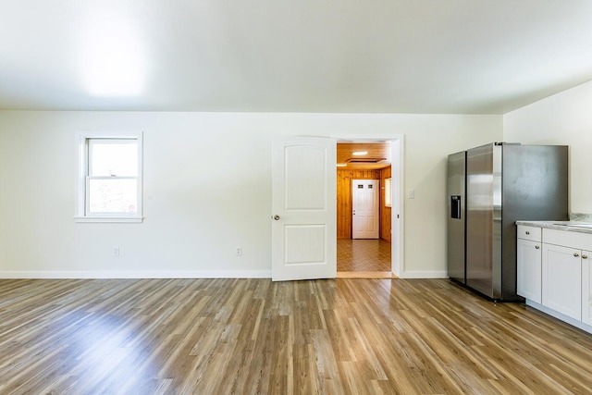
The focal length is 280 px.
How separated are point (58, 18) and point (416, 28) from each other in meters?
2.45

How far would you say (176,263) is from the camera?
408 centimetres

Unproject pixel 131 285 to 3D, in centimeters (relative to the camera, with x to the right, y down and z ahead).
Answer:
(-216, 115, 374)

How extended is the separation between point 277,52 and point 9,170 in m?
4.31

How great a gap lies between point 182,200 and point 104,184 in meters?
1.21

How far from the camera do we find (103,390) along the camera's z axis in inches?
67.2

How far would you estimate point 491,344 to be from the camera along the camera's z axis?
88.6 inches

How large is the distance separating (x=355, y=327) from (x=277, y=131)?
2.76 metres

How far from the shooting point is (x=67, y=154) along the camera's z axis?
4.07 metres

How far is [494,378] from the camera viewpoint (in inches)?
71.7

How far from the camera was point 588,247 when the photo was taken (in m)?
2.45

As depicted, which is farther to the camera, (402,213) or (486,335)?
(402,213)

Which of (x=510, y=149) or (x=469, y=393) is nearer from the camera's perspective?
(x=469, y=393)

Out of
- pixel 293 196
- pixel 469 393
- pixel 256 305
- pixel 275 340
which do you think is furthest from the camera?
pixel 293 196

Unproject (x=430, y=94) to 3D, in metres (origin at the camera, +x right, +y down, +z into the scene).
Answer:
(1.57, -1.20, 3.32)

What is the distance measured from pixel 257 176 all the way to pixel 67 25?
8.27 ft

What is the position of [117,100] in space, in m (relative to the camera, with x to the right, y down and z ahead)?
(-2.24, -1.22, 3.58)

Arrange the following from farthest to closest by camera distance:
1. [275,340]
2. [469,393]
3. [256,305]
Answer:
[256,305] → [275,340] → [469,393]

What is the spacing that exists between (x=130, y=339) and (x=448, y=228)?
3990 millimetres

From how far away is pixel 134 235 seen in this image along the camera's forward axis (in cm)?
407

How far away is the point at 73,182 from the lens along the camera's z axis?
160 inches

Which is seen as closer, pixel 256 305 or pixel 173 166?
pixel 256 305

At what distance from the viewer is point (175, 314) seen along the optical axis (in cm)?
281
